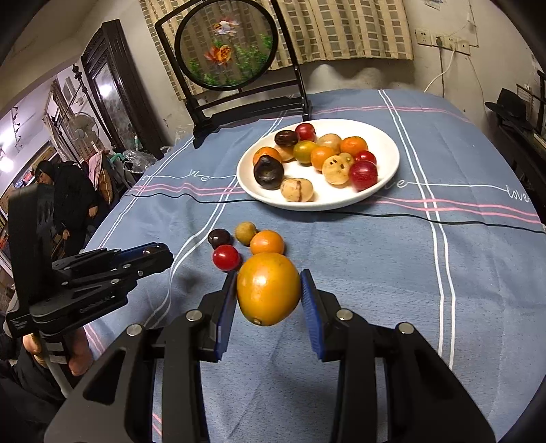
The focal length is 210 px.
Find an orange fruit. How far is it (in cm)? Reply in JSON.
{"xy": [268, 290], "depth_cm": 9.8}
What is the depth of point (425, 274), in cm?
15.8
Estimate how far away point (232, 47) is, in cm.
40.1
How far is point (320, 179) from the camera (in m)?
0.30
